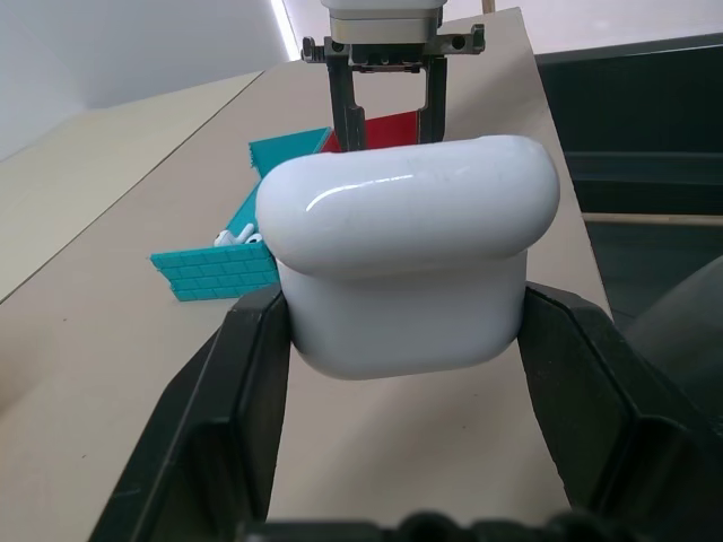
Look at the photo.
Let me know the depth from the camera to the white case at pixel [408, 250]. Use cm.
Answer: 7.2
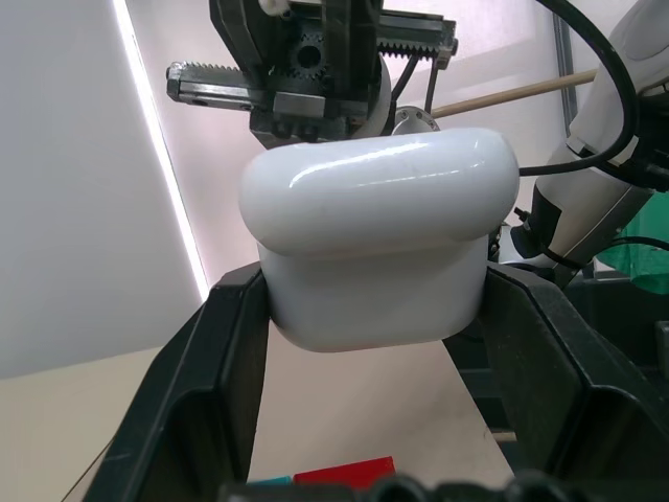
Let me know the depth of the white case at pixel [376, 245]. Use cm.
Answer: 7.5
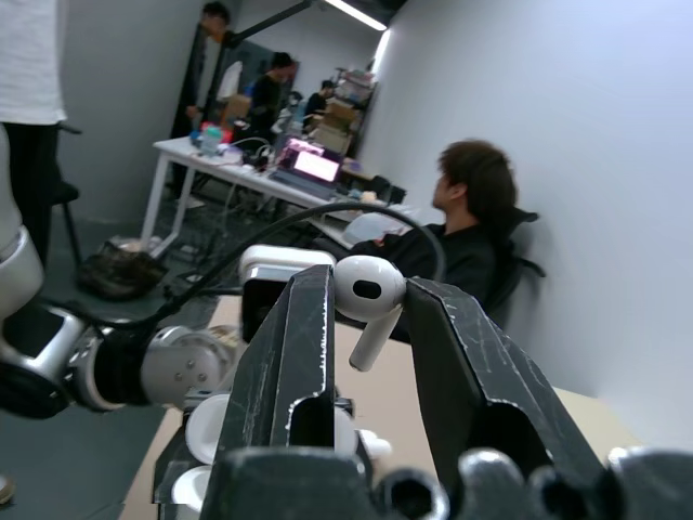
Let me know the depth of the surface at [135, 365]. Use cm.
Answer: 30.9
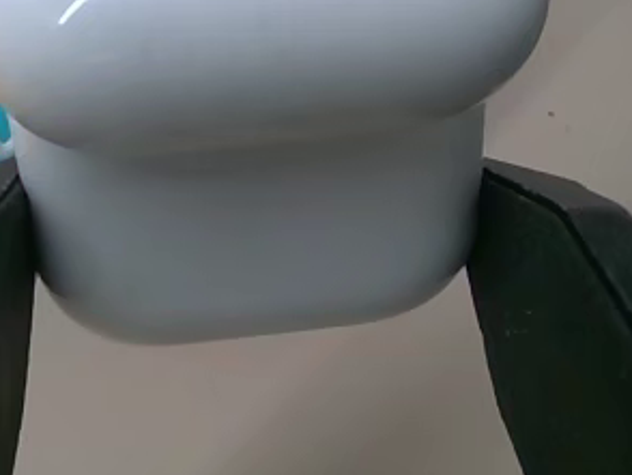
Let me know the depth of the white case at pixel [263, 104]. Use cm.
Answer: 7.1
